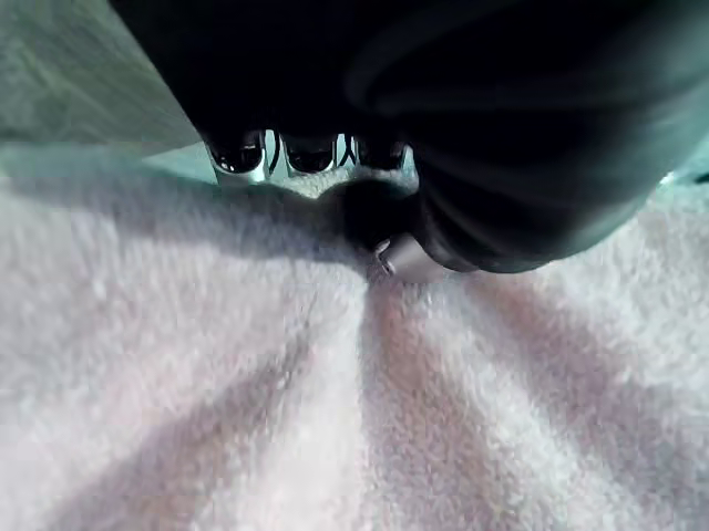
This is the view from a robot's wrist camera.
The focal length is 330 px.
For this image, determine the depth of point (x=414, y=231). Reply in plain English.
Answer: It's about 8.4 cm away.
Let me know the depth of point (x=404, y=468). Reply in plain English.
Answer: About 8.4 cm from the camera.
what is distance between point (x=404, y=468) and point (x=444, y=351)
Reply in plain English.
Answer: 3.1 cm
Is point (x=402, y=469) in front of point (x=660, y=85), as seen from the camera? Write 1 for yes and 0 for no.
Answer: 0
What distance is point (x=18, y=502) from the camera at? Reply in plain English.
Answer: 8.1 cm from the camera.
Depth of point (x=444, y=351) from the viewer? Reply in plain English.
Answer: Looks like 8.9 cm.
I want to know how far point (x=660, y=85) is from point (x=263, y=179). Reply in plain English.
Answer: I'd say 9.3 cm.
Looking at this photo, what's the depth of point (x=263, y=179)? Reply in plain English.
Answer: That's 10.4 cm.
